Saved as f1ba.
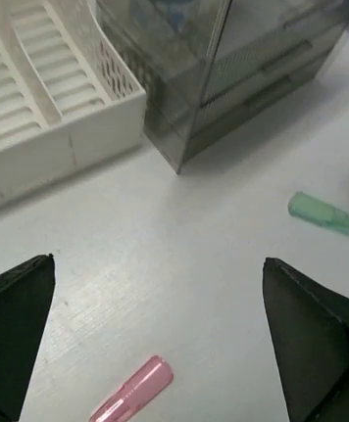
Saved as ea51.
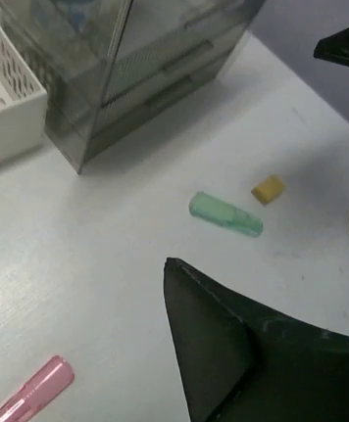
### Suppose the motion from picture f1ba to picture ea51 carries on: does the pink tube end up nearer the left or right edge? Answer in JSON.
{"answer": "left"}

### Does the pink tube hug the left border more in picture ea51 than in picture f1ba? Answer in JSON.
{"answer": "yes"}

